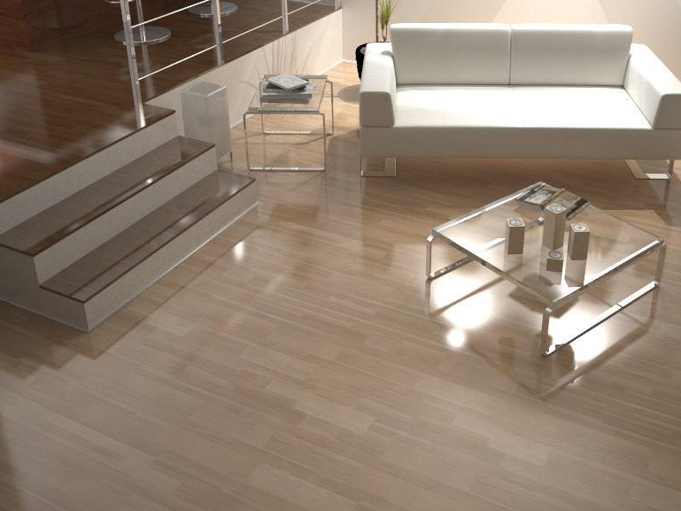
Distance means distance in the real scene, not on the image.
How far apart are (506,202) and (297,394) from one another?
4.49 ft

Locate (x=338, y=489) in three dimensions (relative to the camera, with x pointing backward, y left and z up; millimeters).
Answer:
(-2636, 1, -733)

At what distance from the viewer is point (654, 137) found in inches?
159

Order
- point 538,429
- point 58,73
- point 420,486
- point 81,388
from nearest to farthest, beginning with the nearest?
1. point 420,486
2. point 538,429
3. point 81,388
4. point 58,73

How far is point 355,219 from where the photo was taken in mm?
4054

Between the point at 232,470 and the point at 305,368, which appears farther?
the point at 305,368

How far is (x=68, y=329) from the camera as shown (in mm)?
3375

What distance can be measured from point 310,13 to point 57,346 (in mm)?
3473

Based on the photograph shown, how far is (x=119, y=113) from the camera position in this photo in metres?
4.17

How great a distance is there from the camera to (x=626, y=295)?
135 inches

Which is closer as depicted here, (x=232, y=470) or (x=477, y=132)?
(x=232, y=470)

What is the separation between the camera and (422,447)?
2.76 metres

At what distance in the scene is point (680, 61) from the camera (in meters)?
4.92

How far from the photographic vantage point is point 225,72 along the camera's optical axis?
4895 millimetres

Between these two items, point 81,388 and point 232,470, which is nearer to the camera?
point 232,470

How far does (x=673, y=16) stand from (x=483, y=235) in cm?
254

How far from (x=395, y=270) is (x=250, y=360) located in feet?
2.76

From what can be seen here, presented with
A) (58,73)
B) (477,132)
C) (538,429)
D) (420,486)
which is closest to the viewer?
(420,486)

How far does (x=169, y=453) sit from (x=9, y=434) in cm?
58

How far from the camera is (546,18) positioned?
5206 mm

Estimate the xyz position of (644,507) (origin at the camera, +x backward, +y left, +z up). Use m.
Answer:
(-2.52, -0.95, -0.78)

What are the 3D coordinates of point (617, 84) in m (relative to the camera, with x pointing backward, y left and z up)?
(-4.51, -1.68, 1.02)

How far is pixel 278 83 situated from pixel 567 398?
7.89 ft
